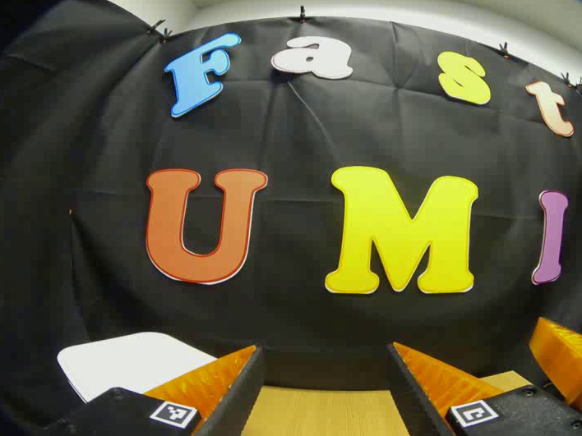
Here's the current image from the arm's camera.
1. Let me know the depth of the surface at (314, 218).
It's about 56.4 centimeters away.
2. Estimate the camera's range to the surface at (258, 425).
About 39.3 centimeters.
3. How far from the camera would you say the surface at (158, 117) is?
Close to 67.9 centimeters.
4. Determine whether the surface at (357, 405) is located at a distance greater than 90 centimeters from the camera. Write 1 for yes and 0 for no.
0
